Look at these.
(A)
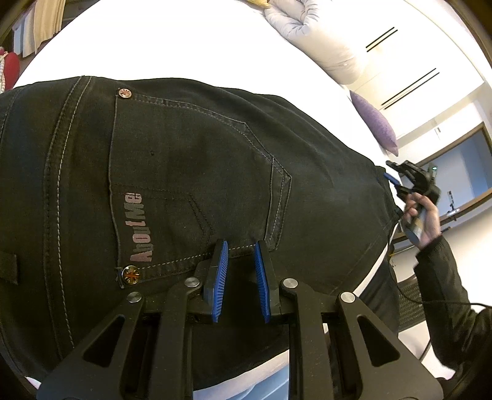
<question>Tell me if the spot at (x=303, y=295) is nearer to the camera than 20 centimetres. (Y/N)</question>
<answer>Y</answer>
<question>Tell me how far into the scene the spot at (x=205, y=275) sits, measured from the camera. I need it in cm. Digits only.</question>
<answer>8.4</answer>
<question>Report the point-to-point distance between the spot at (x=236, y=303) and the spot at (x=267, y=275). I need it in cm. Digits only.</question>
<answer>3.9</answer>
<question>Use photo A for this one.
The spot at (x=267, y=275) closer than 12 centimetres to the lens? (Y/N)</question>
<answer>Y</answer>
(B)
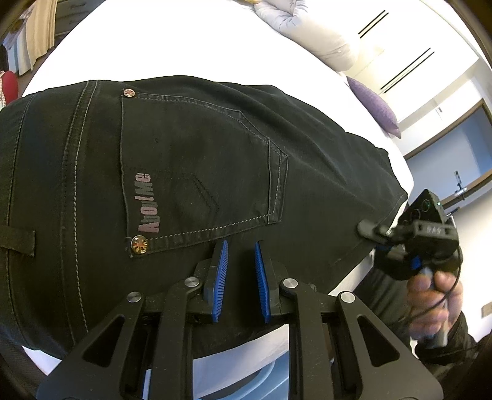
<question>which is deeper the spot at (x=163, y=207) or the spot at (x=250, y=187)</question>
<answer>spot at (x=250, y=187)</answer>
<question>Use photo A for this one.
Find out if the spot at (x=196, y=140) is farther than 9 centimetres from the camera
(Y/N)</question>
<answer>Y</answer>
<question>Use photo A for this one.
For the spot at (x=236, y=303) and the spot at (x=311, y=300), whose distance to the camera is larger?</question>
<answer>spot at (x=236, y=303)</answer>
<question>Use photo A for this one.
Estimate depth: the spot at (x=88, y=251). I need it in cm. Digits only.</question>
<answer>7.1</answer>
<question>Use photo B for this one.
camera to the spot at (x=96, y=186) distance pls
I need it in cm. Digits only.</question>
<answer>8.3</answer>
